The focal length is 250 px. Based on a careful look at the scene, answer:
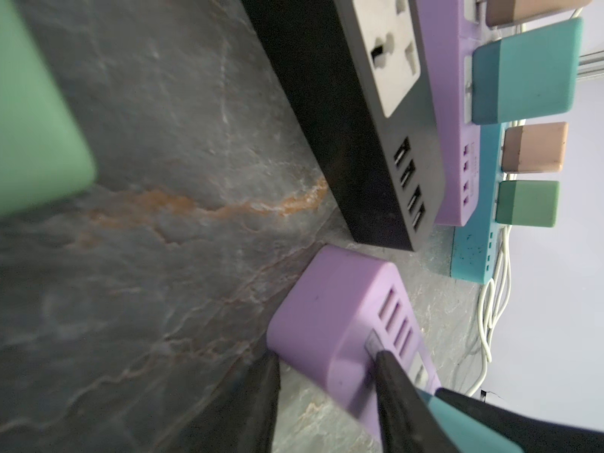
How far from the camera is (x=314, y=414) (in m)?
0.123

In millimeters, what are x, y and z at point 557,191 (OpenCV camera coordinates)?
(231, -30, 212)

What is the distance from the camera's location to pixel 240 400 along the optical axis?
0.071 m

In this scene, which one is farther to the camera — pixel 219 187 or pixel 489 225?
pixel 489 225

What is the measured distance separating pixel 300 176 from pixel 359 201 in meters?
0.027

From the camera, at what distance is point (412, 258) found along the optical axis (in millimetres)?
185

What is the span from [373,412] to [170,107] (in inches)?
4.59

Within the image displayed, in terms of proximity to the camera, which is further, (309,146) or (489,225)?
(489,225)

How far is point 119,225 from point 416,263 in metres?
0.186

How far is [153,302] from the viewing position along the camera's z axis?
0.233 feet

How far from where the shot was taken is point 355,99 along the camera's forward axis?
0.078m

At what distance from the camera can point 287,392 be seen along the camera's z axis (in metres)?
0.109

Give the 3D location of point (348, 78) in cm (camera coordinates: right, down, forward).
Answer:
(1.4, -4.2, 7.5)

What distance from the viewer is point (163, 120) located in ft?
0.222

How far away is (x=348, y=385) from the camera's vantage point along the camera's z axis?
0.083 metres

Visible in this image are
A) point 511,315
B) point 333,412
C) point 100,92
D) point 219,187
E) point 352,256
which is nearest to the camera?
point 100,92

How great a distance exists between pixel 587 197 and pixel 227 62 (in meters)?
0.759

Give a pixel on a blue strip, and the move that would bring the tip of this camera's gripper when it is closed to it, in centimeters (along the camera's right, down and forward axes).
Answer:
(475, 255), offset (16.6, -2.3, 14.5)
